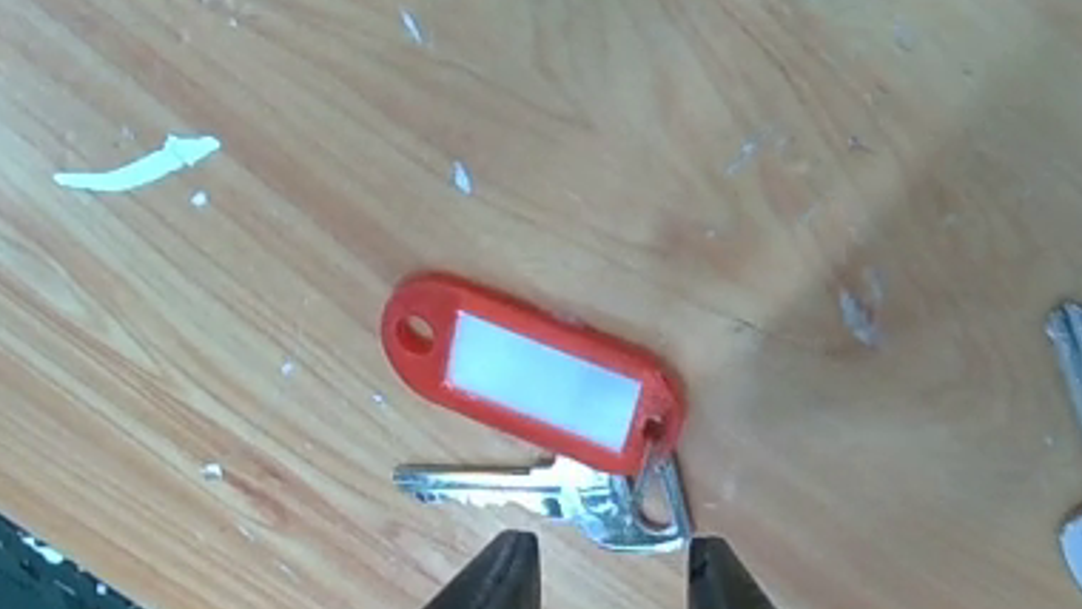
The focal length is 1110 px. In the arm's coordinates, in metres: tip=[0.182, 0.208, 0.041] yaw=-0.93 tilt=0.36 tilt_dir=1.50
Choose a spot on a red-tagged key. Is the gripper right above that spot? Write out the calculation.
Red-tagged key: pixel (531, 374)
Spot straight below the gripper: (663, 443)
Gap right in the picture: about -0.021 m
Gap up in the picture: about 0.009 m
Picture right, in the arm's axes = (cos(yaw), sin(yaw)) = (cos(-0.93), sin(-0.93)) = (0.598, -0.802)
Picture up, in the arm's axes = (-sin(yaw), cos(yaw)) = (0.802, 0.598)
Move = gap right * picture right + gap up * picture up = -0.021 * (0.598, -0.802) + 0.009 * (0.802, 0.598) = (-0.005, 0.022) m
New position = tip + move = (0.182, 0.208) + (-0.005, 0.022) = (0.177, 0.230) m
Length of the move = sqrt((-0.005)^2 + 0.022^2) = 0.023 m
Lined up (within 0.02 m)? 0.023 >= 0.02, so no
